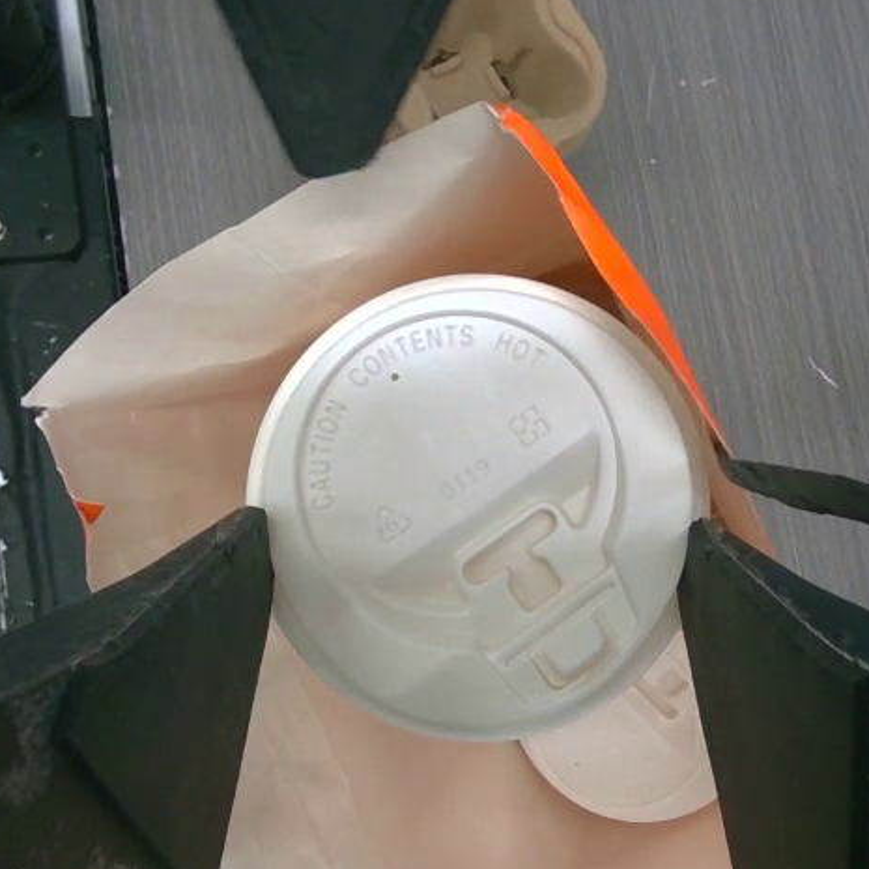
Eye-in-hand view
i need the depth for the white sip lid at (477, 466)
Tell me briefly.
The camera sees the white sip lid at (477, 466) at a depth of 0.142 meters.
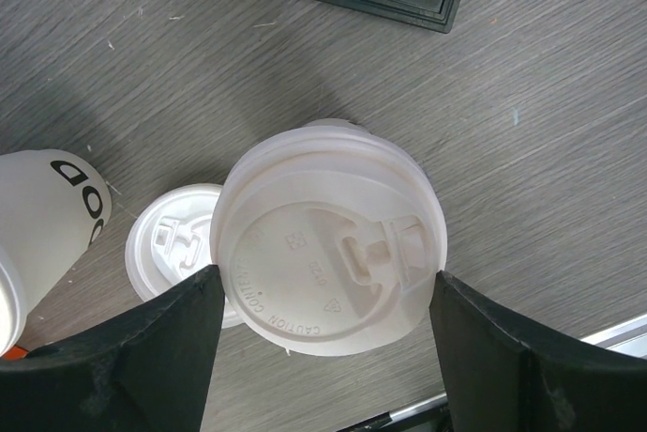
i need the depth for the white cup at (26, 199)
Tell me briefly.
The camera sees the white cup at (26, 199) at a depth of 0.186 meters.
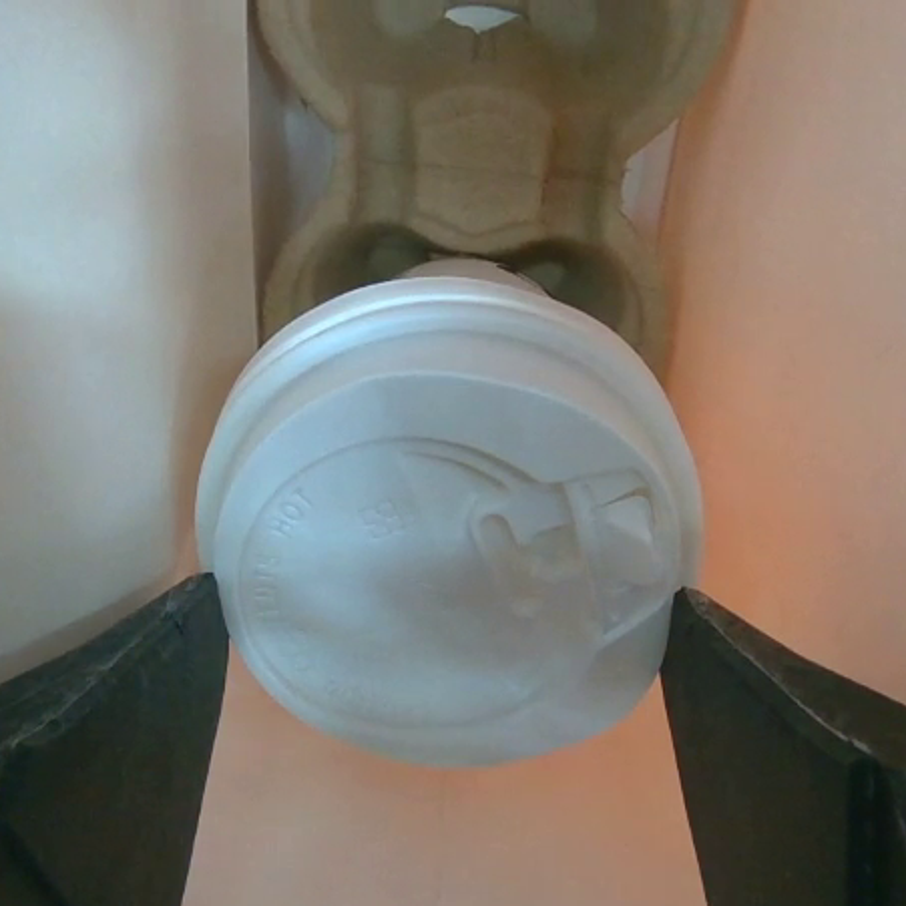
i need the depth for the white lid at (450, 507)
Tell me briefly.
The camera sees the white lid at (450, 507) at a depth of 0.132 meters.
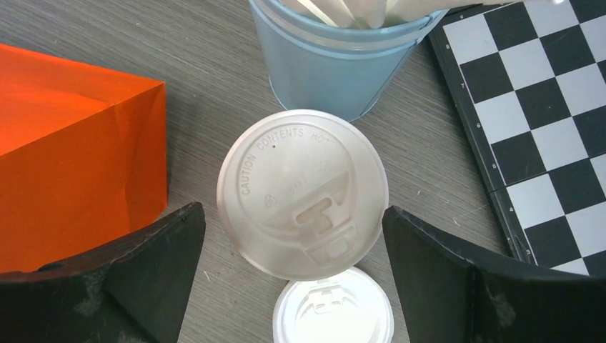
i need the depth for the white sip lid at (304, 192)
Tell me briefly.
The camera sees the white sip lid at (304, 192) at a depth of 0.152 meters.
